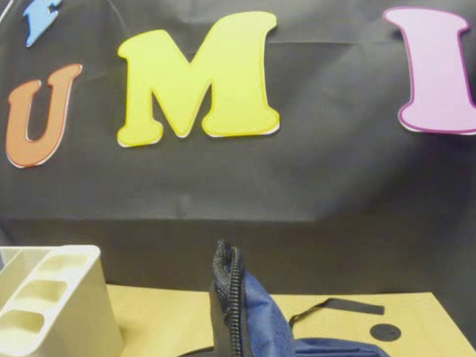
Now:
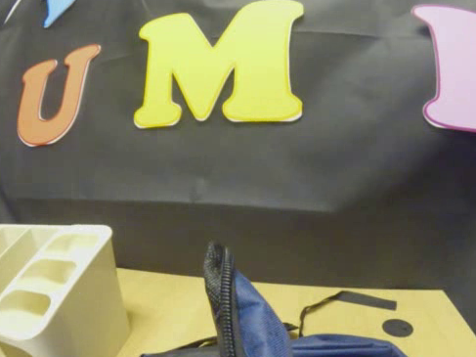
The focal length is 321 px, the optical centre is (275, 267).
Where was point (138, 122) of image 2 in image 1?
[121, 141]
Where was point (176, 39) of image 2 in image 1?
[154, 56]
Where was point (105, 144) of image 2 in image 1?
[91, 163]
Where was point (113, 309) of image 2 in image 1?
[106, 325]
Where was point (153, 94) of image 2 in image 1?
[135, 112]
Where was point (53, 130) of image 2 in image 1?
[40, 151]
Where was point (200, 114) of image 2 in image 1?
[181, 131]
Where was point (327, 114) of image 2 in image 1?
[305, 125]
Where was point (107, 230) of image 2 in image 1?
[95, 249]
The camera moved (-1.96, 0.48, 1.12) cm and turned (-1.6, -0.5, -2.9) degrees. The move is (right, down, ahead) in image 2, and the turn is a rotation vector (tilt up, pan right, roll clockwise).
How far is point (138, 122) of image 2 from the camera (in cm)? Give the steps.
In image 1: (121, 141)
Lens distortion: too large to triangulate
Depth by eye ≈ 56.2 cm
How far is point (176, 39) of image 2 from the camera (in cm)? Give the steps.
In image 1: (154, 56)
Lens distortion: too large to triangulate
Depth by eye ≈ 47.6 cm
